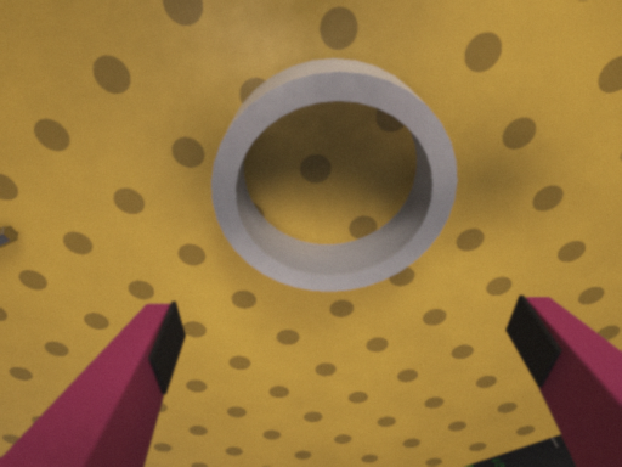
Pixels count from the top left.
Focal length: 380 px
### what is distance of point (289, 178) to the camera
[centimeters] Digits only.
16.8

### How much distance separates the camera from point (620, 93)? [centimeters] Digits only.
15.0

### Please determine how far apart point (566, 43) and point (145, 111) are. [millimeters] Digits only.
162

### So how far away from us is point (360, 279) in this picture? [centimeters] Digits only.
17.0

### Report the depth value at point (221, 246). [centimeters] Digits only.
18.8

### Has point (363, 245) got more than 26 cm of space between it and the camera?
No

